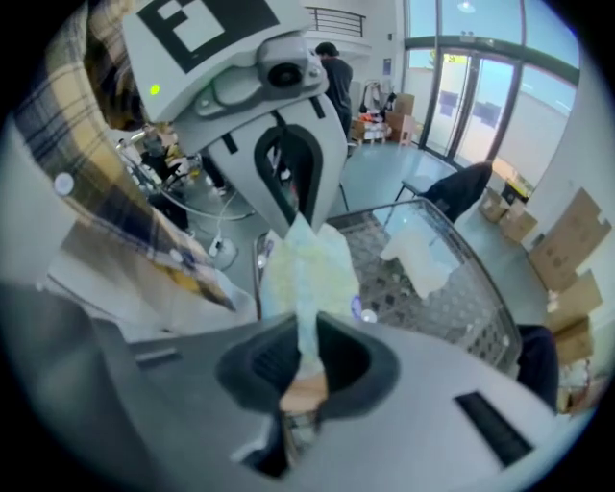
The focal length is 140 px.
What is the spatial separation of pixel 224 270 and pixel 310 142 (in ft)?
4.209

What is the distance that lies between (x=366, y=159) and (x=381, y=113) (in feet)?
5.798

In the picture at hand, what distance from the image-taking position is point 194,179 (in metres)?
2.241

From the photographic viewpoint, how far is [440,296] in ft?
0.888

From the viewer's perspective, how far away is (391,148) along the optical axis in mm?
2584

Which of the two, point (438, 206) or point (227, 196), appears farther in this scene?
point (227, 196)

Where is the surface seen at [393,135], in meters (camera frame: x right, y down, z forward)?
(1.906, -2.508, 2.710)

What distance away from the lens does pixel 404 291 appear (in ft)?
0.958

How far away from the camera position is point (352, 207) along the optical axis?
1.500 metres

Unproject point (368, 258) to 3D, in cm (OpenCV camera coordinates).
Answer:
(14.0, 4.4, 35.0)

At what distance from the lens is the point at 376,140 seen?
2805 millimetres

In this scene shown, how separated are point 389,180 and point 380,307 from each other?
205.9cm

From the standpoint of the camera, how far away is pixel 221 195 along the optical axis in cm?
175.3

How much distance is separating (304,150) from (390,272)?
1.083 ft

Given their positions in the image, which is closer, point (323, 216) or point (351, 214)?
point (323, 216)

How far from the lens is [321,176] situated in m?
0.102

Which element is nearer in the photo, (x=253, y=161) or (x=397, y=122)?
(x=253, y=161)

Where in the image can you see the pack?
[310,269]
